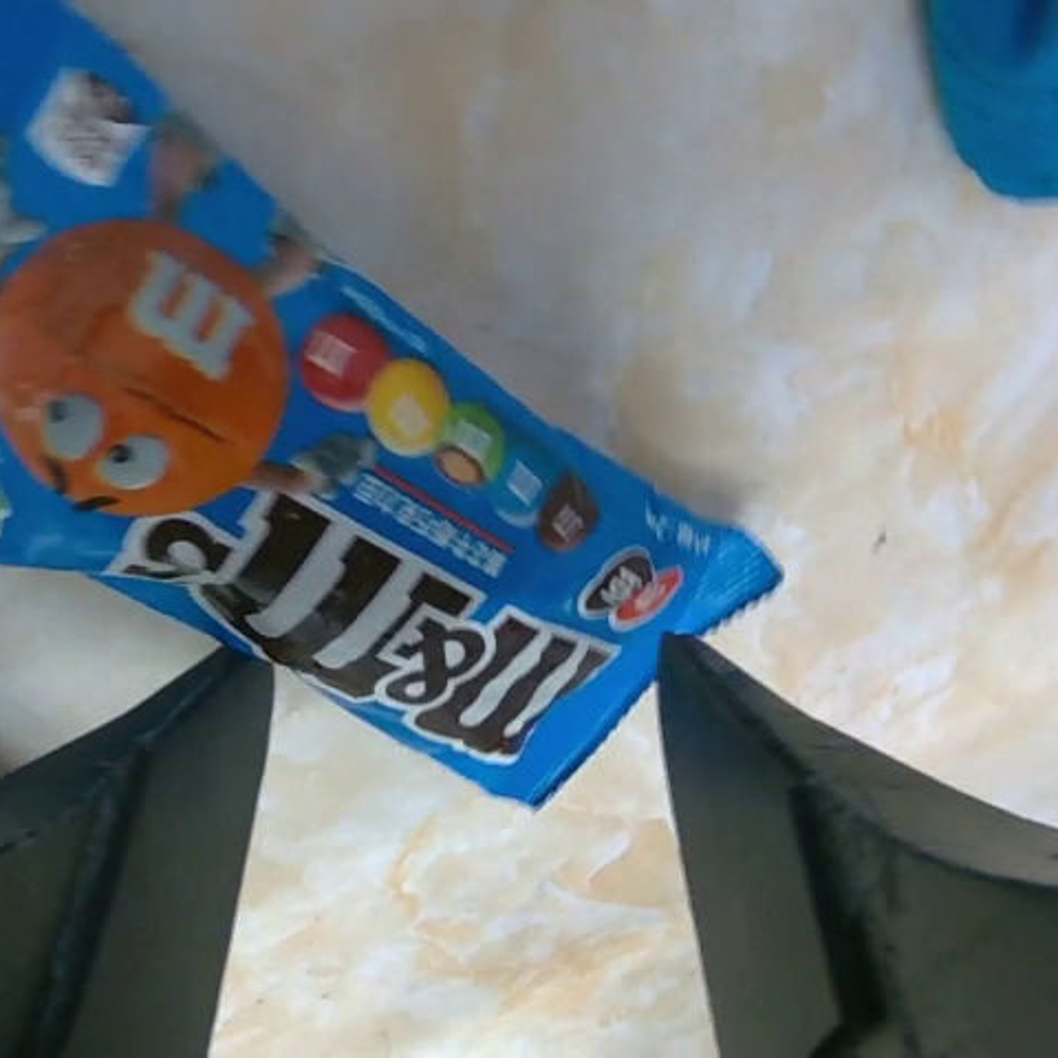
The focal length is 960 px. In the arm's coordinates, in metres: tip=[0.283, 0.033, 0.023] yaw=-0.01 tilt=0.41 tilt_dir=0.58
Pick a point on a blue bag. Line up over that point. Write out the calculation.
Blue bag: at (65, 373)
Where the gripper would land: (461, 653)
Offset right in the picture ≈ -0.046 m
Offset up in the picture ≈ 0.061 m
Picture right, in the arm's axes = (cos(yaw), sin(yaw)) = (cos(-0.01), sin(-0.01)) = (1.000, -0.010)
Picture up, in the arm's axes = (-sin(yaw), cos(yaw)) = (0.010, 1.000)
Move = offset right × picture right + offset up × picture up = -0.046 × (1.000, -0.010) + 0.061 × (0.010, 1.000) = (-0.045, 0.061) m
Goal = tip + move = (0.283, 0.033) + (-0.045, 0.061) = (0.238, 0.094) m
Length of the move = √((-0.045)² + 0.061²) = 0.076 m
Lined up already (within 0.02 m)? 0.076 ≥ 0.02, so no
